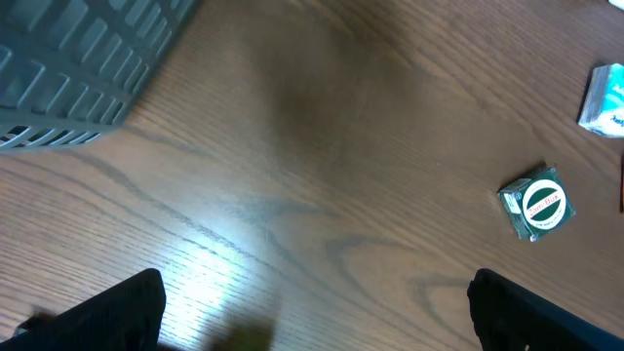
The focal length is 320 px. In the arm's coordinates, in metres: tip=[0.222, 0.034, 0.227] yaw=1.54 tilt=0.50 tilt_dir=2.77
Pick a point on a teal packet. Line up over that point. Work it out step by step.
Teal packet: pixel (601, 120)
Going straight down, the gripper lands at: (273, 210)
Gap right in the image ≈ 0.368 m
Gap up in the image ≈ 0.102 m
Image right, in the arm's axes = (cos(yaw), sin(yaw)) = (cos(1.54), sin(1.54)) = (0.031, 1.000)
Image up, in the arm's axes = (-sin(yaw), cos(yaw)) = (-1.000, 0.031)
Move = gap right * image right + gap up * image up = 0.368 * (0.031, 1.000) + 0.102 * (-1.000, 0.031) = (-0.091, 0.371) m
Goal = tip + move = (0.222, 0.034) + (-0.091, 0.371) = (0.131, 0.405) m
Length of the move = sqrt((-0.091)^2 + 0.371^2) = 0.382 m
Lined up before the move (within 0.02 m)? 0.382 >= 0.02, so no
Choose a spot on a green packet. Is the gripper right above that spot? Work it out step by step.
Green packet: pixel (533, 198)
Going straight down, the gripper lands at: (273, 210)
Gap right in the image ≈ 0.288 m
Gap up in the image ≈ 0.014 m
Image right, in the arm's axes = (cos(yaw), sin(yaw)) = (cos(1.54), sin(1.54)) = (0.031, 1.000)
Image up, in the arm's axes = (-sin(yaw), cos(yaw)) = (-1.000, 0.031)
Move = gap right * image right + gap up * image up = 0.288 * (0.031, 1.000) + 0.014 * (-1.000, 0.031) = (-0.005, 0.288) m
Goal = tip + move = (0.222, 0.034) + (-0.005, 0.288) = (0.217, 0.322) m
Length of the move = sqrt((-0.005)^2 + 0.288^2) = 0.288 m
Lined up (within 0.02 m)? 0.288 >= 0.02, so no
